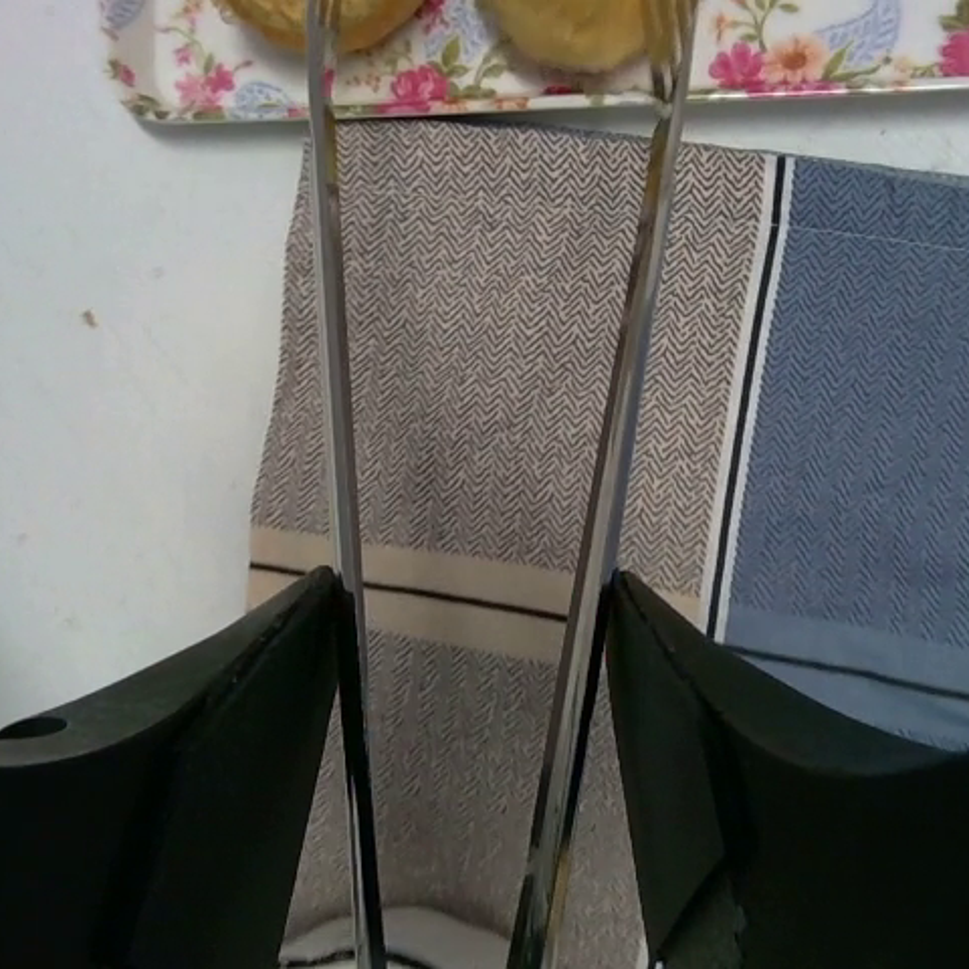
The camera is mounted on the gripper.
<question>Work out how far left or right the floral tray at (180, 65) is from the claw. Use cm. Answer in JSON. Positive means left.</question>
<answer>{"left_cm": 10.3}</answer>
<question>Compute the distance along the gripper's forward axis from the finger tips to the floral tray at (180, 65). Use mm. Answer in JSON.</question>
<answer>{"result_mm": 192}</answer>
